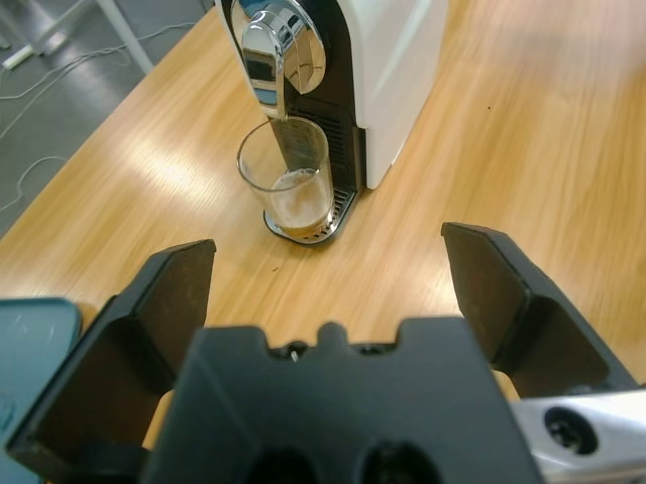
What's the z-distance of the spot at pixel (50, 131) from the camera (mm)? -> Its depth is about 1651 mm.
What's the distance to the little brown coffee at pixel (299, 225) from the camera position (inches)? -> About 10.7 in from the camera.
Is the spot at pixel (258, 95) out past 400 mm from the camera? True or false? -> False
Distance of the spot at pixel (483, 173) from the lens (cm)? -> 32.6 cm.
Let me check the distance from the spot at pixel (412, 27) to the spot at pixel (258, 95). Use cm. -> Somewhere around 13.2 cm.
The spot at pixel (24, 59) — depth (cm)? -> About 201.0 cm from the camera.
